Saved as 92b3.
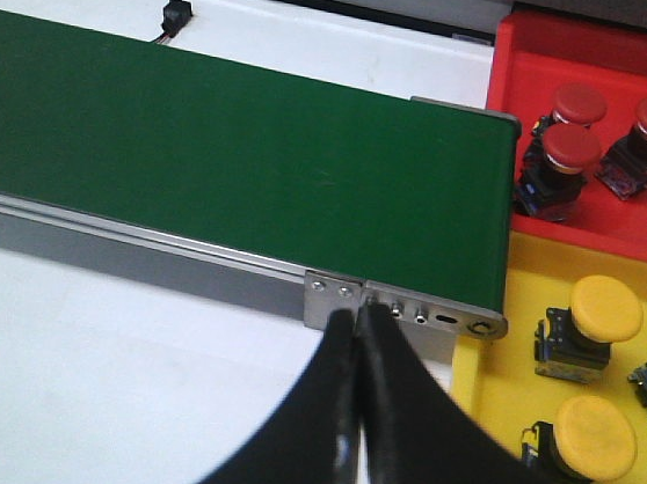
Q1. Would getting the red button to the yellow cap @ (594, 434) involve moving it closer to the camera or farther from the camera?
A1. closer

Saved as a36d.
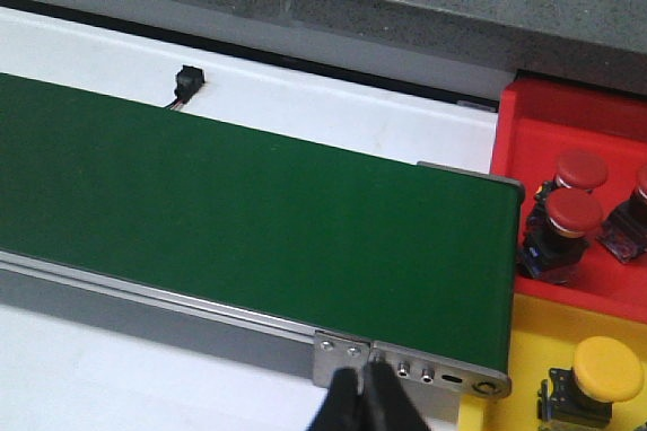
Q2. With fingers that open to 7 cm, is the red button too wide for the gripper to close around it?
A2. No

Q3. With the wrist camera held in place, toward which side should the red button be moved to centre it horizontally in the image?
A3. left

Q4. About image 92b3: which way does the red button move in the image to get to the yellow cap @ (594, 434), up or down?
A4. down

